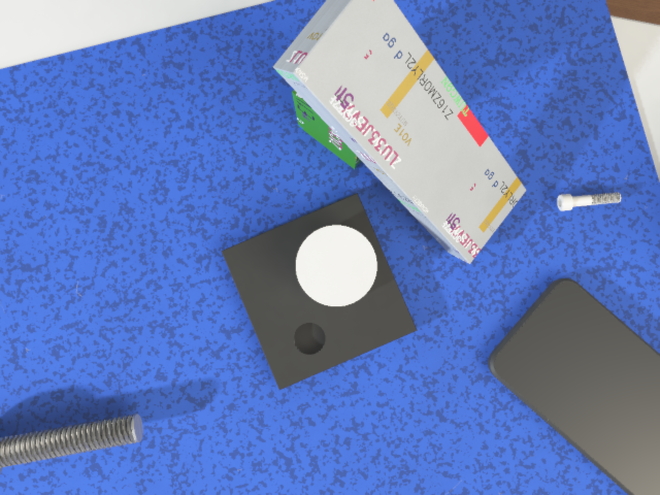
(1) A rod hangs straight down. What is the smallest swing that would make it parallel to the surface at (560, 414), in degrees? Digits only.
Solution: 90
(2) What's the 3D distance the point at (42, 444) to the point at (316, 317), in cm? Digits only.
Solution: 16.0
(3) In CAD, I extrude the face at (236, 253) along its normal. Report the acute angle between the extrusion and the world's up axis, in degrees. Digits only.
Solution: 0
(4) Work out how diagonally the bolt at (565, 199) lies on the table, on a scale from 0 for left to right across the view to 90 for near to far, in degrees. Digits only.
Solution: 5
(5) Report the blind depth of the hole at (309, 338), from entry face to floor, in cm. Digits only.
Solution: 0.5
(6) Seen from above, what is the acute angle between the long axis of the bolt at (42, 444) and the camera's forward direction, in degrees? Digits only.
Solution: 81
